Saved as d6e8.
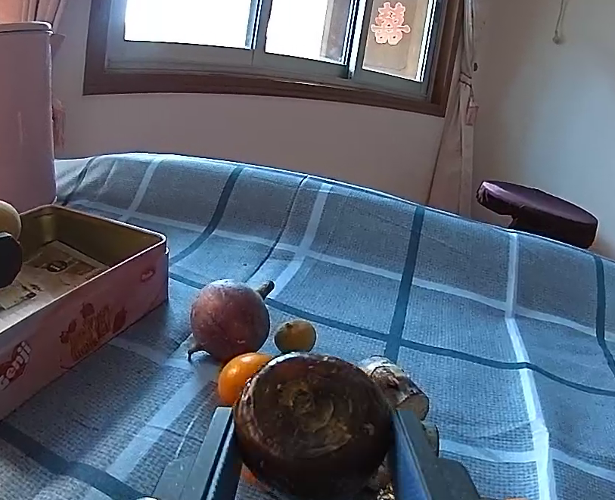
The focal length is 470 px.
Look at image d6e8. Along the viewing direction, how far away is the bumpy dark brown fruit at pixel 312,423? 102 millimetres.
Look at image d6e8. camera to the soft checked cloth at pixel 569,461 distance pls 220 millimetres.
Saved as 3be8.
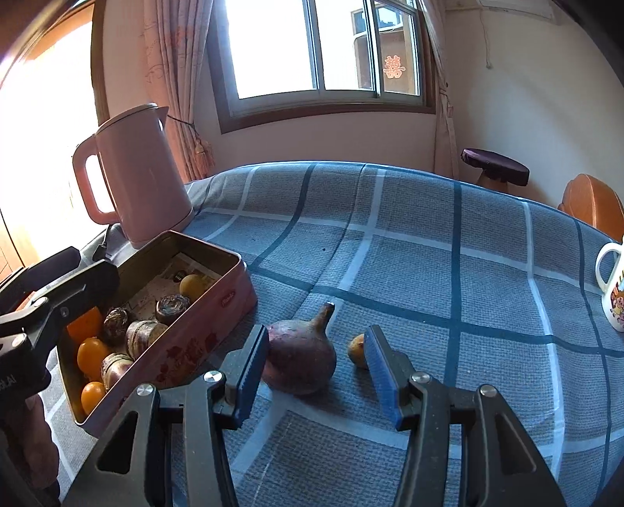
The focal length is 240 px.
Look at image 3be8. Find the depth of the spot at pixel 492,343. 149 millimetres.
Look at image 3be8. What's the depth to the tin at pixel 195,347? 157 millimetres.
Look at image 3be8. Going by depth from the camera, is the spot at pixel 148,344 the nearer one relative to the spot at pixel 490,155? Yes.
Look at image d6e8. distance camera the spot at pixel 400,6 2014 millimetres.
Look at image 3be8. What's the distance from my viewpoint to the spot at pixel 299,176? 330 millimetres.
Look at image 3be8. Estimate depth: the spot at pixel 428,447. 44 millimetres.
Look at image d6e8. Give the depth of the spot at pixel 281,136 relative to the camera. 1648 millimetres.
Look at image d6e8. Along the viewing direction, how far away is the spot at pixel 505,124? 2389 millimetres.
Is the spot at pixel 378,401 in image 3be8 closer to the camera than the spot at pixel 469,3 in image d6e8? Yes.
